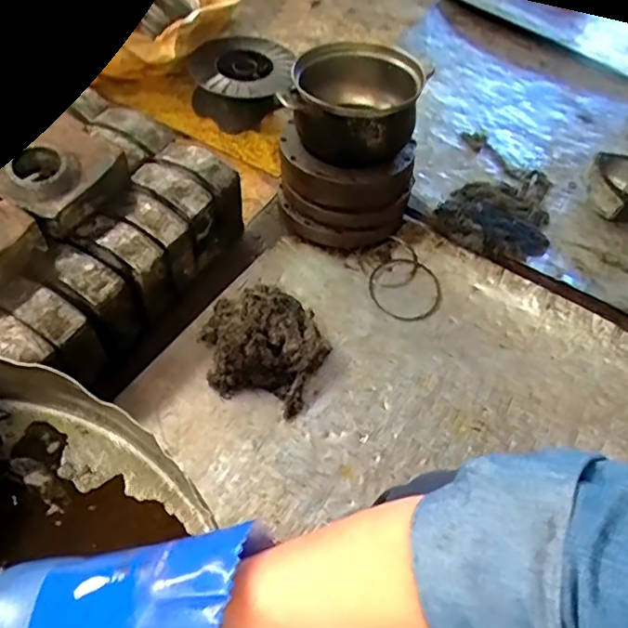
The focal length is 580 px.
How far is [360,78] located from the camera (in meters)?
1.03

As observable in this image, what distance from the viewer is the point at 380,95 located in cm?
103.1

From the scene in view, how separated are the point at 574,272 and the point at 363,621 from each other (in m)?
0.87

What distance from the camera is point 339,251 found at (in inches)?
40.96

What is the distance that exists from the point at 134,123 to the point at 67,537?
831mm

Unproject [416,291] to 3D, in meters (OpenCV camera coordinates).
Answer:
(0.175, -0.039, 0.995)

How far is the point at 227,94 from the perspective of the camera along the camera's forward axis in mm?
1301

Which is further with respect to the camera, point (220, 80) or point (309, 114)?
point (220, 80)

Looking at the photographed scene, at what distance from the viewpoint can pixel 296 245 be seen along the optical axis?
1.05 metres

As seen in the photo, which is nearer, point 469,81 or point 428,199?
point 428,199

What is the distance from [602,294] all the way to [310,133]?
1.867 ft

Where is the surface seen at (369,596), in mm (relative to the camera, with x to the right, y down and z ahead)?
(26, 135, 279)

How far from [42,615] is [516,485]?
0.815ft

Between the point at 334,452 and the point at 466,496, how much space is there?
587mm

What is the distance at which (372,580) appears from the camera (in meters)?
0.28

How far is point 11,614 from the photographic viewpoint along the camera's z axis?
30.6 centimetres

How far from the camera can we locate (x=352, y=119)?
92.2 cm

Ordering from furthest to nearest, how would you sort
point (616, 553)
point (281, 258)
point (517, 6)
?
point (517, 6), point (281, 258), point (616, 553)

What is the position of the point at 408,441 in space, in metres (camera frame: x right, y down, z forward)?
(0.140, 0.190, 0.868)

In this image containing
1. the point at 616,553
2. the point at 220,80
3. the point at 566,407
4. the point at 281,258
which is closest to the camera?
the point at 616,553

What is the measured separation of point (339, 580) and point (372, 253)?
0.80 m

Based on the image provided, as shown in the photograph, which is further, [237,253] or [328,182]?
[237,253]

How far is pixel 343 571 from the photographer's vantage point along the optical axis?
0.28 meters
